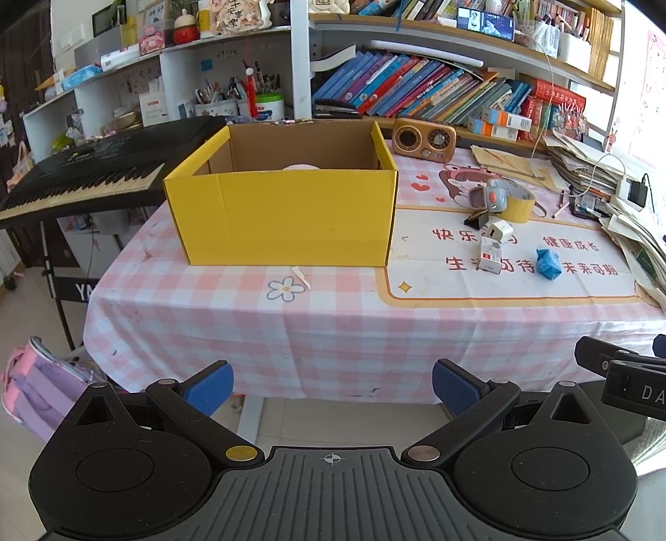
3D dist the spot at (247, 107) to the spot at (277, 26) ... 292mm
camera range to the spot at (250, 69) ... 612mm
3D dist the spot at (350, 392) to the spot at (518, 259) ... 290mm
nearer item, the spot at (518, 259) vs the spot at (277, 26) ... the spot at (518, 259)
sensor-to-spot at (247, 107) distance ... 801mm
